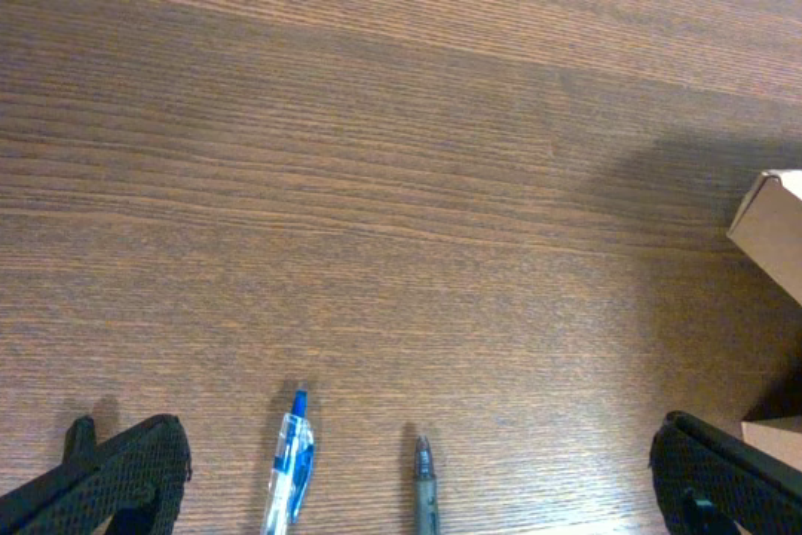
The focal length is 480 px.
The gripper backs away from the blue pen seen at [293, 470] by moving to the right.
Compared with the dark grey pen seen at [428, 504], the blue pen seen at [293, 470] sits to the left in the photo.
